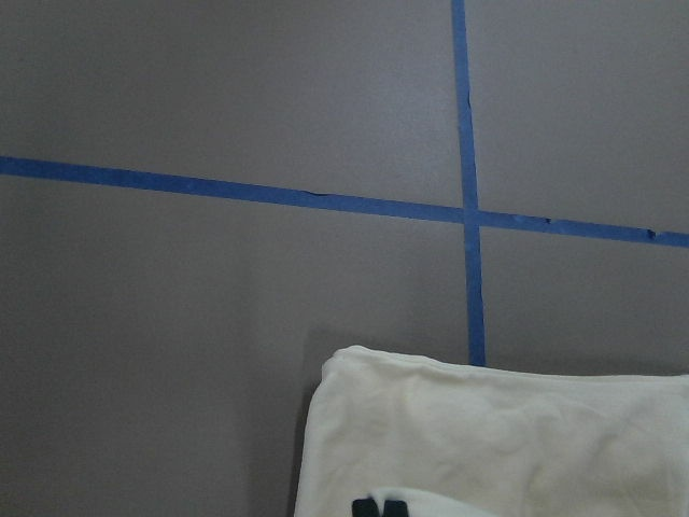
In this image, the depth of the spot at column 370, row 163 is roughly 30.3 cm.
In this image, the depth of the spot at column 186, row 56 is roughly 29.9 cm.
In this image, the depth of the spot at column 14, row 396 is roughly 23.4 cm.
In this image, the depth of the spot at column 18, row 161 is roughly 26.3 cm.
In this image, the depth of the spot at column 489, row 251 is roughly 30.3 cm.
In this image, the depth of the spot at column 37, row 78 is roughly 27.7 cm.
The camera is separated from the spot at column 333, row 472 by 24.2 cm.
